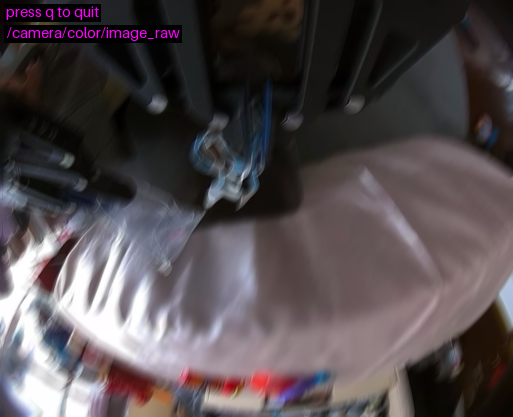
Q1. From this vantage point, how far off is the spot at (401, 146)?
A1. 10.6 inches.

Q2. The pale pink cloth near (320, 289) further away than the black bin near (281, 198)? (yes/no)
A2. No.

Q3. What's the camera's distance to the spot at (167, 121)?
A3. 7.8 inches.

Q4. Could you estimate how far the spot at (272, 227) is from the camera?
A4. 9.0 inches.

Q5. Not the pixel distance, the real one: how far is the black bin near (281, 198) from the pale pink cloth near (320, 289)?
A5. 4.7 inches.

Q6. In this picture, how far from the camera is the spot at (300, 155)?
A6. 15.3 inches.

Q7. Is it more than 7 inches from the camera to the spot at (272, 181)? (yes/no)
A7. Yes.

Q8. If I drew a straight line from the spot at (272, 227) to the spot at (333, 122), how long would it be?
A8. 10.9 inches.

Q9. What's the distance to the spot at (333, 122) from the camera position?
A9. 14.1 inches.

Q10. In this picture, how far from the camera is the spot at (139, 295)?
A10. 7.0 inches.

